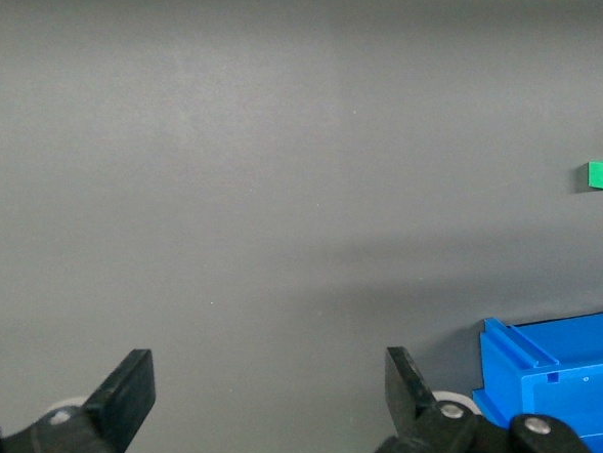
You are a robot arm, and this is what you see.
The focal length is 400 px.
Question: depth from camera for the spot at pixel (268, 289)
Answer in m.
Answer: 0.583 m.

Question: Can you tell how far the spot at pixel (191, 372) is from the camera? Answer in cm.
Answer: Maybe 60.4 cm.

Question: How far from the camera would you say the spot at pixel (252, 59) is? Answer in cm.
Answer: 52.3 cm.

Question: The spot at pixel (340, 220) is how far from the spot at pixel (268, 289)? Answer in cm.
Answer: It's about 14.5 cm.

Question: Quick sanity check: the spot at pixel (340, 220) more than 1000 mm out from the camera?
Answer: no

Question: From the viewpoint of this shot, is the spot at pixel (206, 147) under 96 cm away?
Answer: yes

